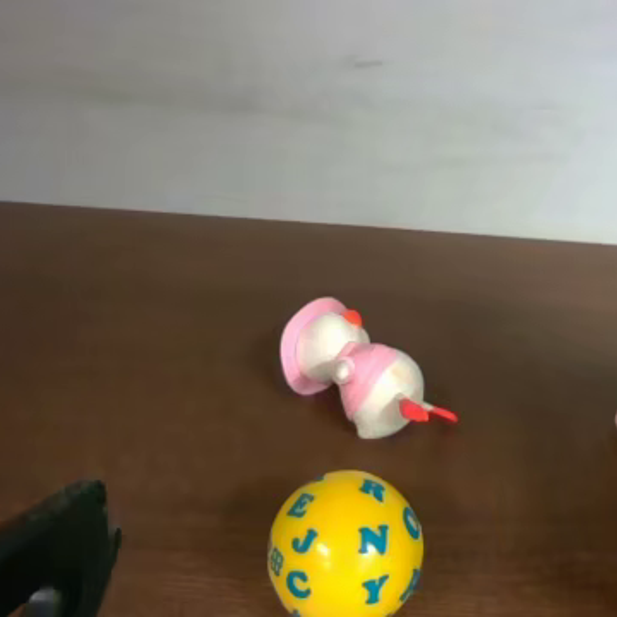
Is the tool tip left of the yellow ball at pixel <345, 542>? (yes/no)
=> No
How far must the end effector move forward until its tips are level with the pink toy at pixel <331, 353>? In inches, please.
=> I'd say 9.1 in.
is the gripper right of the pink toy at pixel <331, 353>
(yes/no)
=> Yes
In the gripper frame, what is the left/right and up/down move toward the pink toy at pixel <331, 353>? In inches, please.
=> The gripper should go 1.3 in left and 4.2 in down.
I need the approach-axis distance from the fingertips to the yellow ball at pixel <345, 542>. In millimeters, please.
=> About 88 mm along the axis.
